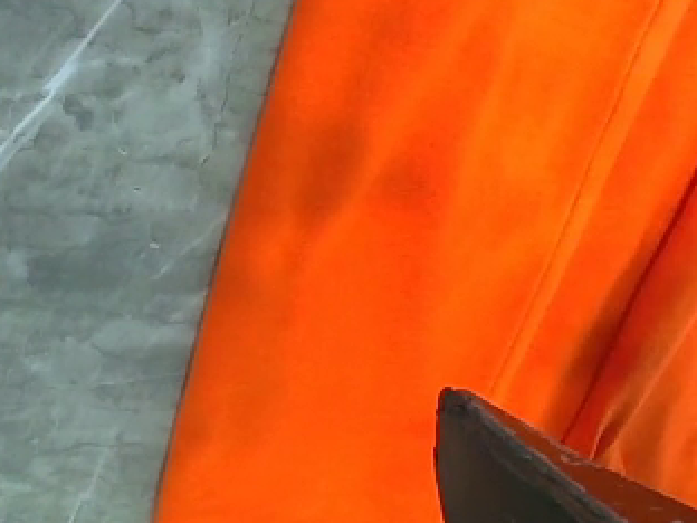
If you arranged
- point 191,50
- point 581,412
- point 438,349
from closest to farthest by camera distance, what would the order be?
point 191,50, point 438,349, point 581,412

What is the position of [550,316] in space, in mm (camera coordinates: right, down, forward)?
(60, 17, 277)

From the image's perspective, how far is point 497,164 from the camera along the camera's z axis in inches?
9.58

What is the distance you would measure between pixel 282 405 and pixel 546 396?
0.092 metres

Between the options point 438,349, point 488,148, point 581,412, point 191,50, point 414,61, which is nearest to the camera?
point 191,50

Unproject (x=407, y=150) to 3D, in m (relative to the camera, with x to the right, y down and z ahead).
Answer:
(0.015, -0.028, 0.231)

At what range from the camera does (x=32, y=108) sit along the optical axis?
19.0 cm

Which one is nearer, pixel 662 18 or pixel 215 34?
pixel 215 34

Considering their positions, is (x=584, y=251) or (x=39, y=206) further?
(x=584, y=251)

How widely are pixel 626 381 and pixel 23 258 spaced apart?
0.195 m

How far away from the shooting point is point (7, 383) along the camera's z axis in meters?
0.218

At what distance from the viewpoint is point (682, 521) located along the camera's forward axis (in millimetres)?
94

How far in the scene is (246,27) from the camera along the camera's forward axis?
0.202 m

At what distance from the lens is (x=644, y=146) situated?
26.3 centimetres

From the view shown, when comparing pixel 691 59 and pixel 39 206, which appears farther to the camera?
pixel 691 59

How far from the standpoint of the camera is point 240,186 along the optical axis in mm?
219

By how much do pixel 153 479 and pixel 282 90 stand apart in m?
0.120

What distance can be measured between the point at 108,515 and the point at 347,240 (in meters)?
0.109

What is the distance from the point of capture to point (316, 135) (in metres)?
0.220

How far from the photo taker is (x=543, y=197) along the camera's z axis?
0.255 metres

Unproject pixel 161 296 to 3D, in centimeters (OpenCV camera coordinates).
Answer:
(-4.9, 0.9, 22.5)

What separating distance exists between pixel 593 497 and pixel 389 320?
155 mm

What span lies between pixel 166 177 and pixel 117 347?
4.9 centimetres
